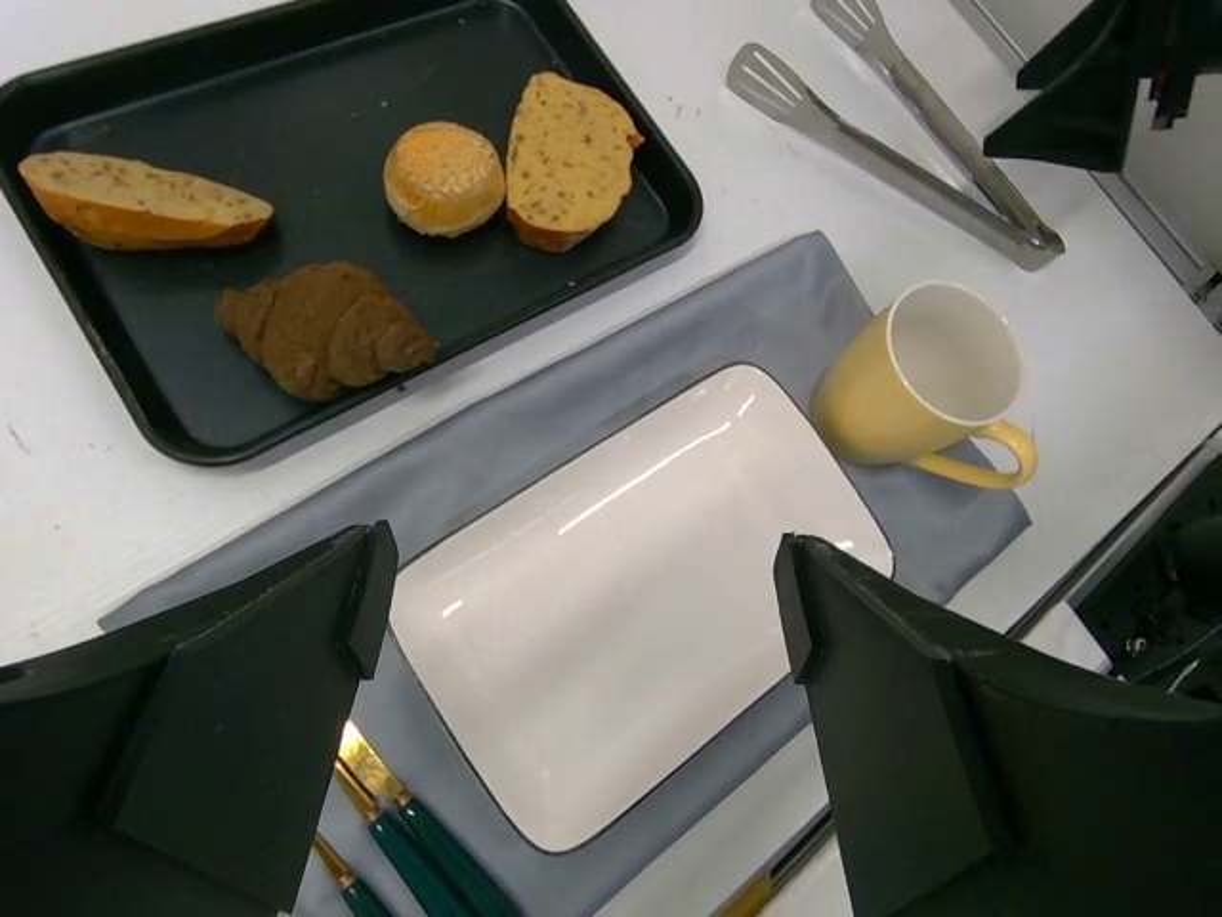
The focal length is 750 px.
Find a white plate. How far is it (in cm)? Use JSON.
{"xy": [587, 631], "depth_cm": 37.4}
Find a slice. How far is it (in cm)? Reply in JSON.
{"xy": [575, 138], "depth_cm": 45.5}
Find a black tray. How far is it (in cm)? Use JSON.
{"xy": [281, 104], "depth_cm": 43.9}
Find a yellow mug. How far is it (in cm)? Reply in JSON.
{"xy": [875, 400], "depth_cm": 39.0}
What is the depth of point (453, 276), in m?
0.433
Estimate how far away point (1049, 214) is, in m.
0.573
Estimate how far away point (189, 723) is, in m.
0.085
